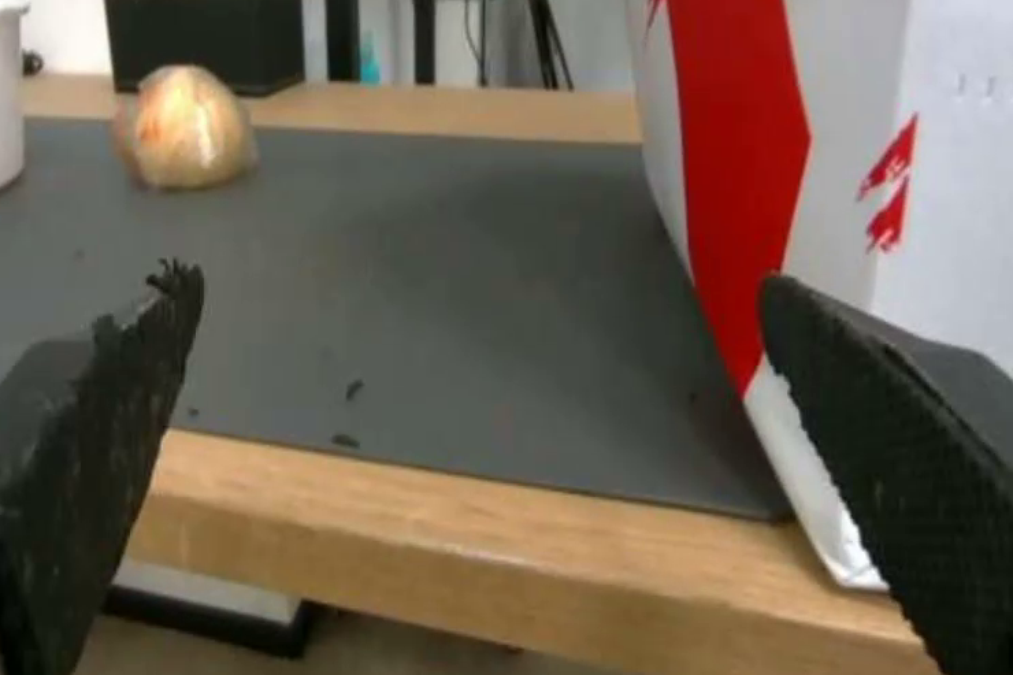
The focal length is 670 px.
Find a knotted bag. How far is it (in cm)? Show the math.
Position in the image: (184, 126)
Opposite edges: (117, 141), (248, 114)
Apparent size = sqrt((248 - 117)**2 + (141 - 114)**2) = 134 px
True size ~ 9.1 cm
Depth = focal length * true size / apparent size = 670 * 9.1 / 134 = 45.5 cm
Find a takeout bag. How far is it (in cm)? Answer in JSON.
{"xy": [864, 70], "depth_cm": 15.9}
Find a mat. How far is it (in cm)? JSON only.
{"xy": [426, 262], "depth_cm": 37.1}
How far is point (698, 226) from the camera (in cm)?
23.4
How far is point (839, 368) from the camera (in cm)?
10.0
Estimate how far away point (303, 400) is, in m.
0.265
